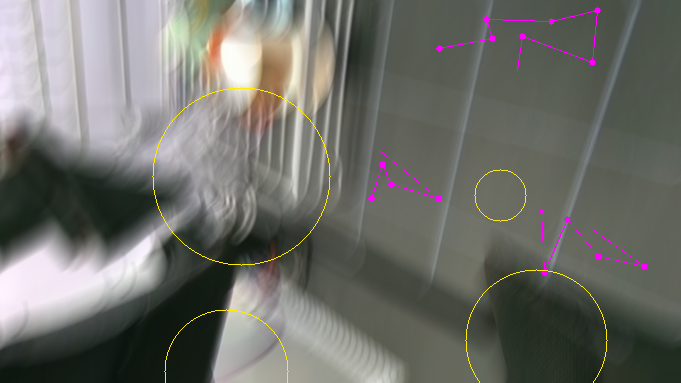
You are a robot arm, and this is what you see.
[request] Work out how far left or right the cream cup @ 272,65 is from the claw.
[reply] left: 78 mm
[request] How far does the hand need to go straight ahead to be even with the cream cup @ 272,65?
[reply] 252 mm
